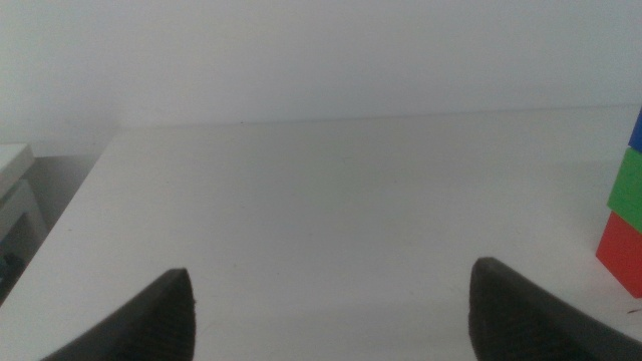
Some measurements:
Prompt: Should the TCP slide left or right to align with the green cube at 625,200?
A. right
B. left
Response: A

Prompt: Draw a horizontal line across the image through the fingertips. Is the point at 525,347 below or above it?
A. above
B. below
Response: B

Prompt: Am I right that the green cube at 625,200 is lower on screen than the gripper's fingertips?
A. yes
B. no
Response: B

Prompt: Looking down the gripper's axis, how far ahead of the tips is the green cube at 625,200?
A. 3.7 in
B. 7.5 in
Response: B

